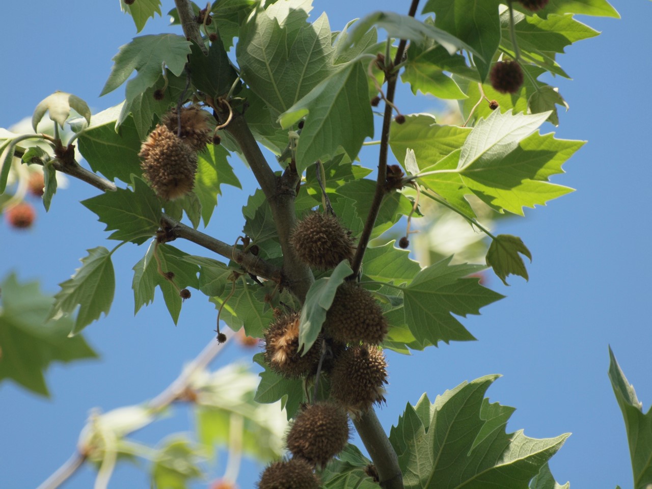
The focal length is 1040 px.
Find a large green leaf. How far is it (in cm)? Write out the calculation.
Location: (333, 116)
Edges: (297, 169), (364, 70)
Span in the image = √((364 − 297)² + (169 − 70)²) = 120 px
Physical span ≈ 4.9 cm
Distance from the camera = focal length × physical span / span in the image = 1040 × 4.9 / 120 = 42.5 cm
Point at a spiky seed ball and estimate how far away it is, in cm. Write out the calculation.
Location: (359, 379)
Edges: (351, 416), (368, 346)
Span in the image = √((368 − 351)² + (416 − 346)²) = 72 px
Physical span ≈ 3.1 cm
Distance from the camera = focal length × physical span / span in the image = 1040 × 3.1 / 72 = 44.8 cm
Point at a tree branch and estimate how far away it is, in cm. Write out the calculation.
Location: (223, 249)
Edges: (161, 219), (278, 276)
Span in the image = √((278 − 161)² + (276 − 219)²) = 130 px
Physical span ≈ 6.1 cm
Distance from the camera = focal length × physical span / span in the image = 1040 × 6.1 / 130 = 48.8 cm
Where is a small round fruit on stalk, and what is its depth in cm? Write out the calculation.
Location: (319, 433)
Edges: (298, 458), (341, 406)
Span in the image = √((341 − 298)² + (458 − 406)²) = 67 px
Physical span ≈ 2.7 cm
Distance from the camera = focal length × physical span / span in the image = 1040 × 2.7 / 67 = 41.9 cm
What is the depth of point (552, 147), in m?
0.443
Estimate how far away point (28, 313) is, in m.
0.248
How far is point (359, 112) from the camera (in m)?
0.429
